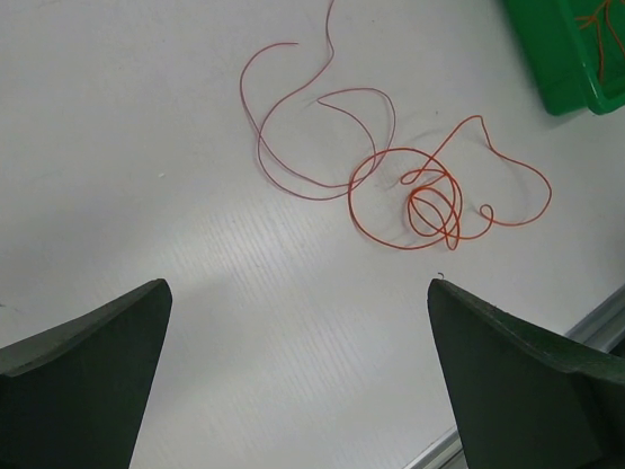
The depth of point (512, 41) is 46.5 cm.
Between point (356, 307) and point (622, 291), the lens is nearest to point (356, 307).
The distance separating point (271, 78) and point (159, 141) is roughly 10.6 cm.
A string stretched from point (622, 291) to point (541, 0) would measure 32.1 cm.
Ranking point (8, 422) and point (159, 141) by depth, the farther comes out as point (159, 141).
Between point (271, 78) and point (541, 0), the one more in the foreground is point (271, 78).
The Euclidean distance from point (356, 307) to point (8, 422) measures 31.7 cm.
